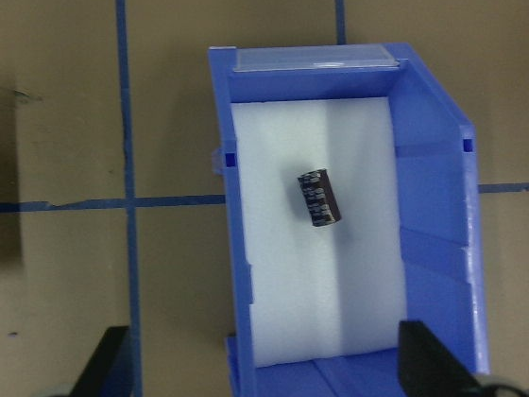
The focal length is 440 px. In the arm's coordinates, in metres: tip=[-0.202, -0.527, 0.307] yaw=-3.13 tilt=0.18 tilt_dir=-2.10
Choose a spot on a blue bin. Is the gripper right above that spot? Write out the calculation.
Blue bin: pixel (435, 147)
Spot straight below the gripper: (215, 243)
Gap right in the picture: about 0.201 m
Gap up in the picture: about 0.091 m
Picture right, in the arm's axes = (cos(yaw), sin(yaw)) = (cos(-3.13), sin(-3.13)) = (-1.000, -0.012)
Picture up, in the arm's axes = (-sin(yaw), cos(yaw)) = (0.012, -1.000)
Move = gap right * picture right + gap up * picture up = 0.201 * (-1.000, -0.012) + 0.091 * (0.012, -1.000) = (-0.200, -0.093) m
Target = tip + move = (-0.202, -0.527) + (-0.200, -0.093) = (-0.402, -0.620) m
Length of the move = sqrt((-0.200)^2 + (-0.093)^2) = 0.221 m
Lined up (within 0.02 m)? 0.221 >= 0.02, so no
